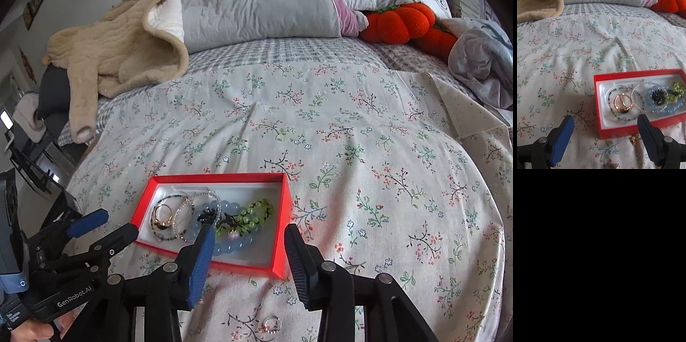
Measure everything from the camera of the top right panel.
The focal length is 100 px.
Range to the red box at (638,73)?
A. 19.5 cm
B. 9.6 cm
A
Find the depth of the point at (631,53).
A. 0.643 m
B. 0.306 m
B
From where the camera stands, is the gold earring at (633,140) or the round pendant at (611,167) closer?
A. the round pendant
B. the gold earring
A
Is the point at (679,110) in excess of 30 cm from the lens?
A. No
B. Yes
A
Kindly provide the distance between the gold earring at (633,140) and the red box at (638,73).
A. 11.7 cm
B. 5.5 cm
A
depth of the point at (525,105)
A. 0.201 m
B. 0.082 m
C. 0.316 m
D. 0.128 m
A
